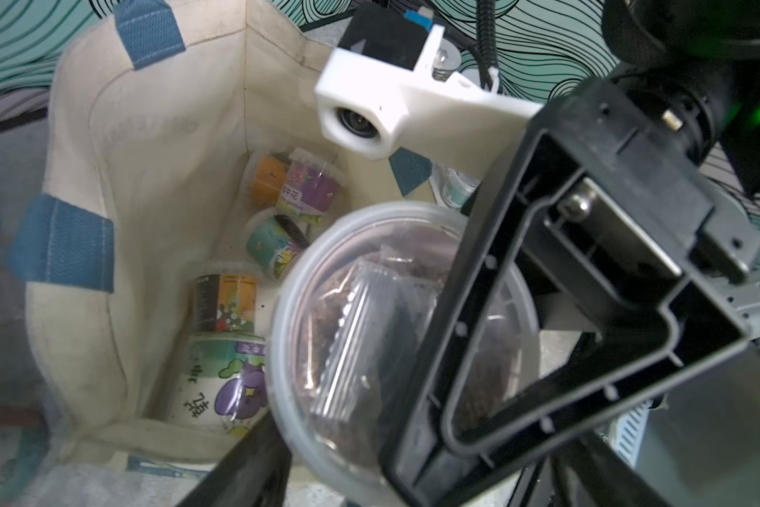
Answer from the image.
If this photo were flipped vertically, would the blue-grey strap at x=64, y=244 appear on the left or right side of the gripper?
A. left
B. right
A
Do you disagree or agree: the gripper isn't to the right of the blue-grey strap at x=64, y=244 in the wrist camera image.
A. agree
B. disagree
B
